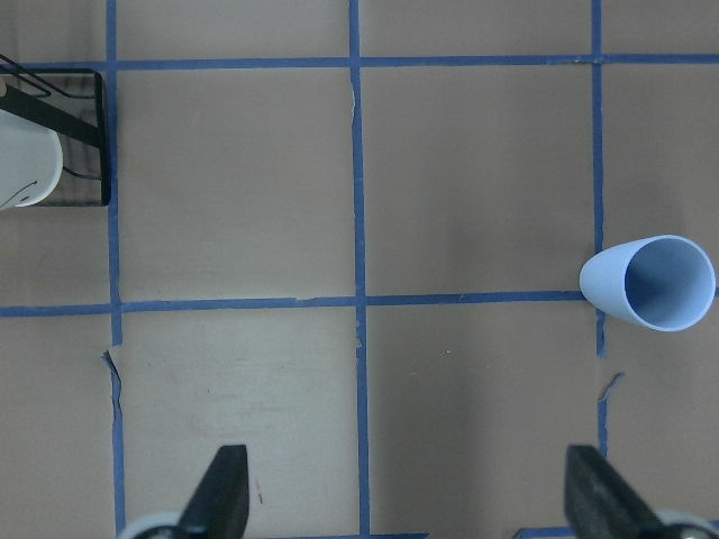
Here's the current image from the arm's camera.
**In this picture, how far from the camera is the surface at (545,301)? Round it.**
The surface at (545,301) has a depth from the camera of 52 cm.

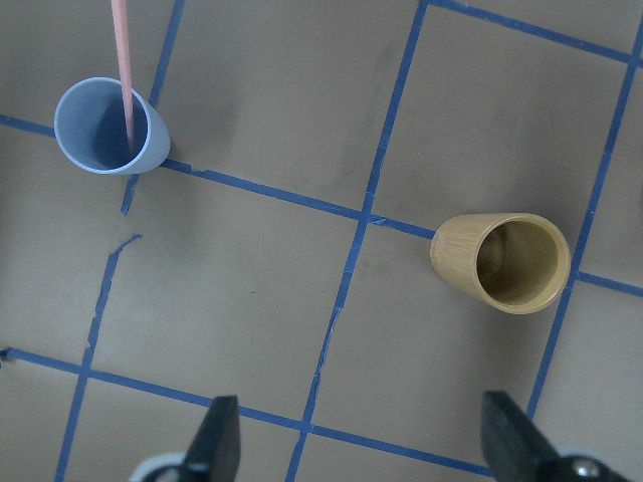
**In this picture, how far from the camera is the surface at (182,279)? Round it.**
The surface at (182,279) has a depth from the camera of 50 cm.

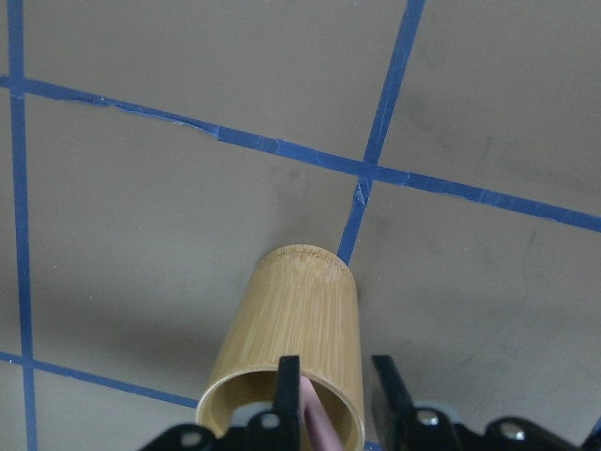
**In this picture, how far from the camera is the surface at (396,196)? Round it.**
The surface at (396,196) has a depth from the camera of 29 cm.

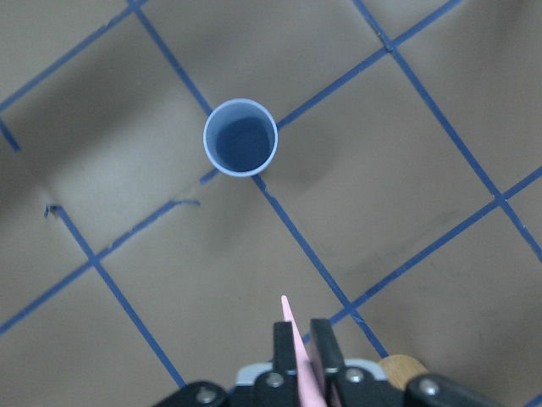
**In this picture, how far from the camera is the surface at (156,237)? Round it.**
The surface at (156,237) has a depth from the camera of 52 cm.

